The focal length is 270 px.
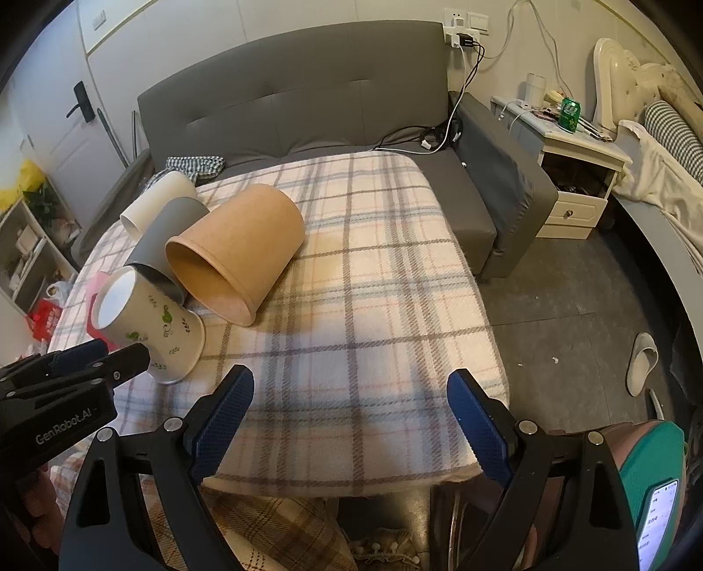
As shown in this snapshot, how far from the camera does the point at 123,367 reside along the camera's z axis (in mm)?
113

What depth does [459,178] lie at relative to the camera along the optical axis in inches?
25.72

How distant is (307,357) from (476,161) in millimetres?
696

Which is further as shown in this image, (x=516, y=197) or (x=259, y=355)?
(x=516, y=197)

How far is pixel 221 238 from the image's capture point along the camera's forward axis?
0.508 feet

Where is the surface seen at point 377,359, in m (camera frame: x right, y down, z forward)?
(0.017, 0.043, 0.178)

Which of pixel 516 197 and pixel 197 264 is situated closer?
pixel 197 264

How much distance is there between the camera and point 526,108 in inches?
24.10

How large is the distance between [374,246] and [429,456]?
0.579 feet

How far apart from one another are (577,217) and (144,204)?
4.202ft

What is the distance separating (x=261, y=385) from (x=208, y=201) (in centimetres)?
29.3

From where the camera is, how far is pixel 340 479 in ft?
0.43

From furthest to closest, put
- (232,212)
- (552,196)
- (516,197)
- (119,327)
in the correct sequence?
(516,197)
(552,196)
(232,212)
(119,327)

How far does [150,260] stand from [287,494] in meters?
0.20

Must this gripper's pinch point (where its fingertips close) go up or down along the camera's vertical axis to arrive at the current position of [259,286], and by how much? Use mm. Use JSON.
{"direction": "up", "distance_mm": 43}

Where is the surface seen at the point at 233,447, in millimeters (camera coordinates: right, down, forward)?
(-79, 101, 147)

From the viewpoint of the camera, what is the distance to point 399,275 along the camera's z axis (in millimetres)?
219

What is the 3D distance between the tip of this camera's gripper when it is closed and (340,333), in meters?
0.07

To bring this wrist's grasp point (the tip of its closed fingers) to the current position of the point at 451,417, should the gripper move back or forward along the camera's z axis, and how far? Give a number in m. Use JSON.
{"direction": "forward", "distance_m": 0.019}

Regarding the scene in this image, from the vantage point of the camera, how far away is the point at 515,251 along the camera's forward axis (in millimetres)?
569

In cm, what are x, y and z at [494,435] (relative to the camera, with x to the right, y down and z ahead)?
(4.3, 4.2, 6.6)

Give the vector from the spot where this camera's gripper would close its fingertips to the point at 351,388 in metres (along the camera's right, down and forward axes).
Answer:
(-0.001, 0.023, 0.038)

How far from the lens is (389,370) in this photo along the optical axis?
173mm

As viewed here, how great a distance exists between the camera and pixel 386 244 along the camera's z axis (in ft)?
0.79

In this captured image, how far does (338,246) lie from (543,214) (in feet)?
1.54

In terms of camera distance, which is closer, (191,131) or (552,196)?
(552,196)

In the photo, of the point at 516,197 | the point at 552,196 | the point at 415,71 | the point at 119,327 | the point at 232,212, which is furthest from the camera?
the point at 415,71
